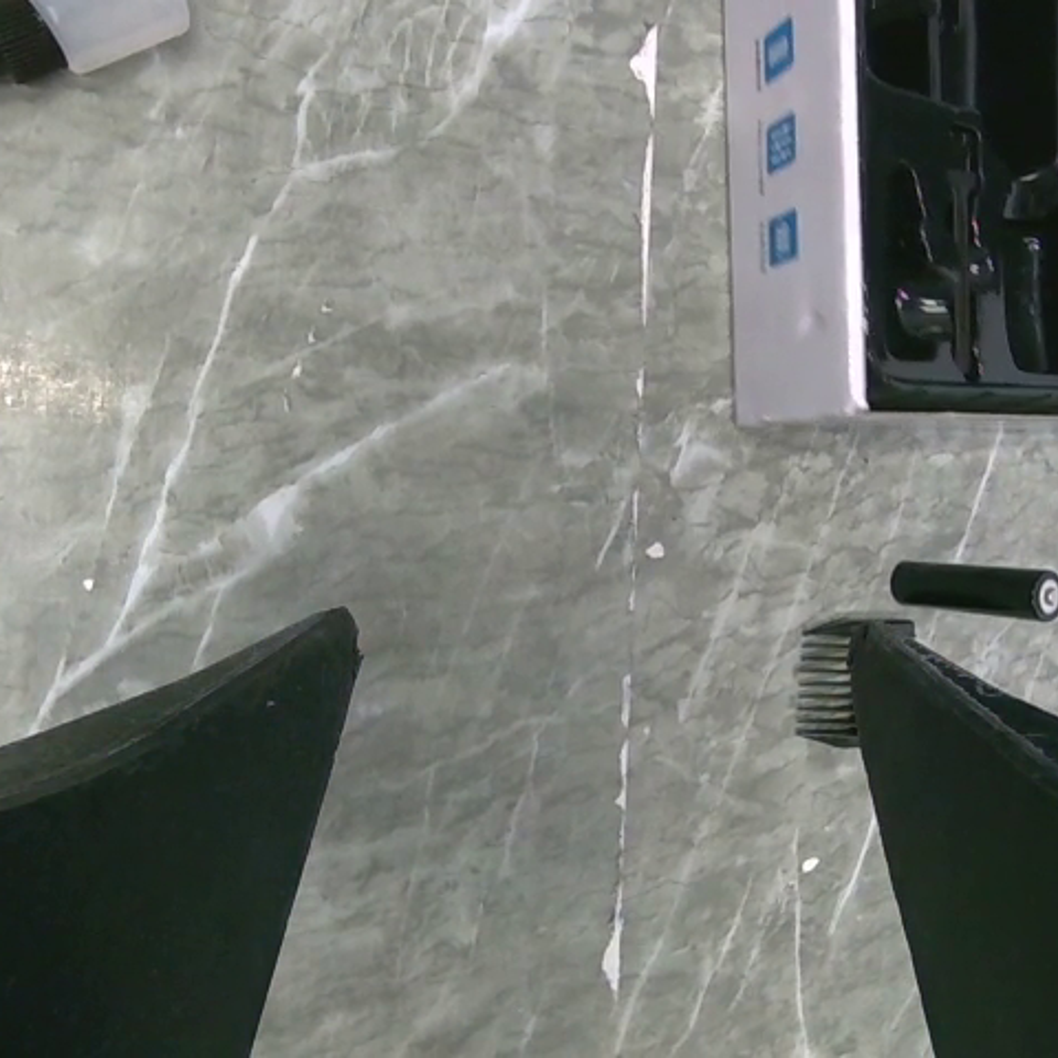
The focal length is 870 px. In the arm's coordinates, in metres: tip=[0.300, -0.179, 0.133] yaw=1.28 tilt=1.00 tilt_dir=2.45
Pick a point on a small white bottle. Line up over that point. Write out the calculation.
Small white bottle: pixel (23, 42)
Going straight down, the gripper lands at: (402, 596)
Offset right in the picture ≈ -0.092 m
Offset up in the picture ≈ 0.127 m
Picture right, in the arm's axes = (cos(yaw), sin(yaw)) = (cos(1.28), sin(1.28)) = (0.287, 0.958)
Picture up, in the arm's axes = (-sin(yaw), cos(yaw)) = (-0.958, 0.287)
Move = offset right * picture right + offset up * picture up = -0.092 * (0.287, 0.958) + 0.127 * (-0.958, 0.287) = (-0.148, -0.052) m
Goal = tip + move = (0.300, -0.179) + (-0.148, -0.052) = (0.152, -0.231) m
Distance to move = sqrt((-0.148)^2 + (-0.052)^2) = 0.157 m
Already lined up (within 0.02 m)? 0.157 >= 0.02, so no
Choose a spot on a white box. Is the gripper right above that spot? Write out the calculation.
White box: pixel (792, 49)
Going straight down, the gripper lands at: (402, 596)
Offset right in the picture ≈ 0.103 m
Offset up in the picture ≈ 0.169 m
Picture right, in the arm's axes = (cos(yaw), sin(yaw)) = (cos(1.28), sin(1.28)) = (0.287, 0.958)
Picture up, in the arm's axes = (-sin(yaw), cos(yaw)) = (-0.958, 0.287)
Move = offset right * picture right + offset up * picture up = 0.103 * (0.287, 0.958) + 0.169 * (-0.958, 0.287) = (-0.132, 0.147) m
Goal = tip + move = (0.300, -0.179) + (-0.132, 0.147) = (0.168, -0.032) m
Distance to move = sqrt((-0.132)^2 + 0.147^2) = 0.198 m
Lined up (within 0.02 m)? 0.198 >= 0.02, so no
